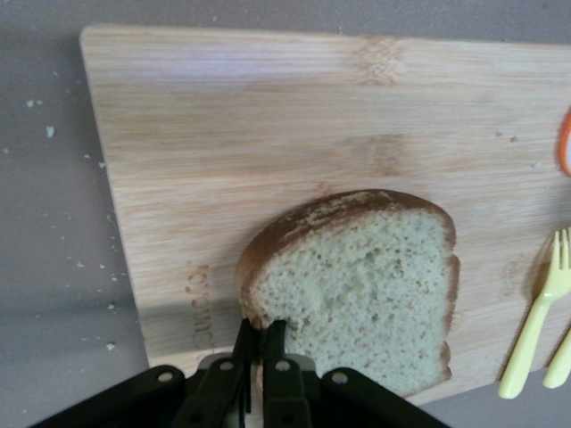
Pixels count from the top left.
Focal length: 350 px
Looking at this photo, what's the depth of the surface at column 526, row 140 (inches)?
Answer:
approximately 6.5in
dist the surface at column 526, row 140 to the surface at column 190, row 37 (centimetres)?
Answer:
approximately 15.8cm
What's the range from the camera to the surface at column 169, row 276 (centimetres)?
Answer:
approximately 14.3cm
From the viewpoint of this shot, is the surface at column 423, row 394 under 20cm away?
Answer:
no
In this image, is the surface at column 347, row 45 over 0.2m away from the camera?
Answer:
no
